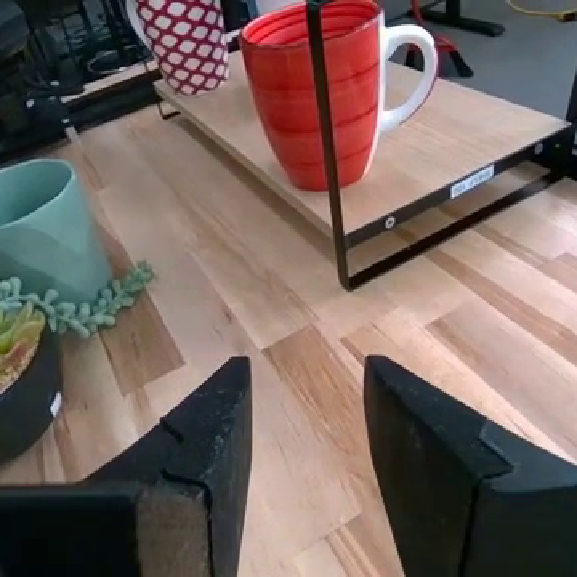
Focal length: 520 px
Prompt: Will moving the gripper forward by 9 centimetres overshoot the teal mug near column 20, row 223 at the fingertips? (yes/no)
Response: No.

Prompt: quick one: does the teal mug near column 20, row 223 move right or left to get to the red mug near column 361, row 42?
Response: Right.

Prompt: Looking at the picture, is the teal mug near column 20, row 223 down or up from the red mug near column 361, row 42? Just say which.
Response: Down.

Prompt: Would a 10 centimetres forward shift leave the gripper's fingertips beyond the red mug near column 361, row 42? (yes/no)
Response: No.

